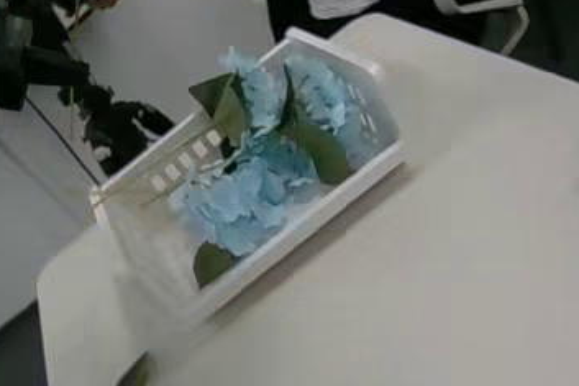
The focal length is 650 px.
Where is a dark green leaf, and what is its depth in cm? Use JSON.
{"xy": [209, 261], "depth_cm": 81.7}
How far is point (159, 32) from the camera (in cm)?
235.1
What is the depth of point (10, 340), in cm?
263.4
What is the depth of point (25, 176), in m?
2.384
